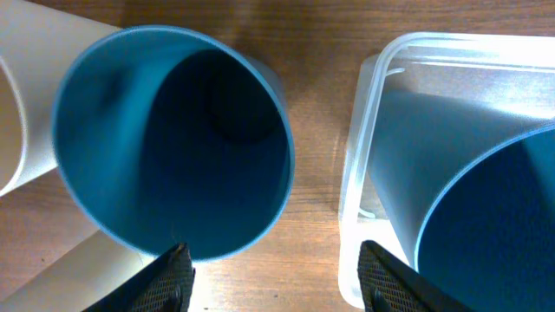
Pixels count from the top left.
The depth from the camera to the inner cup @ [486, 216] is 160 mm.
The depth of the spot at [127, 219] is 125 mm.
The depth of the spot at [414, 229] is 102 mm.
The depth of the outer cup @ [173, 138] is 190 mm.
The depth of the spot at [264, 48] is 244 mm.
